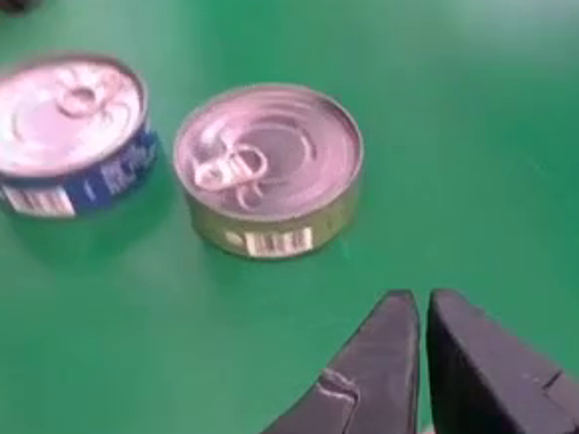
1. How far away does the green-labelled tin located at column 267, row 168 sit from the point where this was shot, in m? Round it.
0.29 metres from the camera.
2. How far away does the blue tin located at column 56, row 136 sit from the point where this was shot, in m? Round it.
0.29 metres from the camera.
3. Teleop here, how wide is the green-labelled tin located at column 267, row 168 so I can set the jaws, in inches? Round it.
I'd estimate 3 inches.
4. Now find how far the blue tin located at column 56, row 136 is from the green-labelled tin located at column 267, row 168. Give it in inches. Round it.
The distance is about 4 inches.
